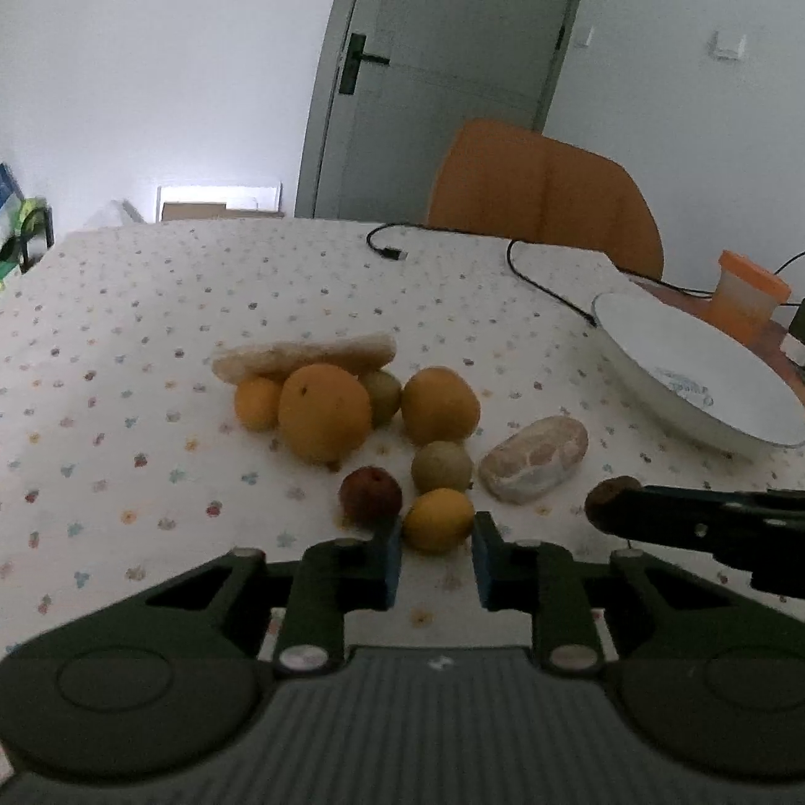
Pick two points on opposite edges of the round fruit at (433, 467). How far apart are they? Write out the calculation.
Real size: about 2.5 cm
Opposite edges: (411, 469), (472, 465)
Apparent size = sqrt((472 - 411)^2 + (469 - 465)^2) = 61 px
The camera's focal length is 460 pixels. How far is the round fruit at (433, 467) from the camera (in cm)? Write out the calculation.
Distance from the camera = focal length * real size / apparent size = 460 * 2.5 / 61 = 18.9 cm
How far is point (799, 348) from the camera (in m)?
0.55
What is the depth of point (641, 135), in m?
1.09
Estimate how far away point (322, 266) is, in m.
0.36
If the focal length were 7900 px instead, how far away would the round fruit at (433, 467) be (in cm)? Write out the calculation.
Distance from the camera = focal length * real size / apparent size = 7900 * 2.5 / 61 = 323.8 cm
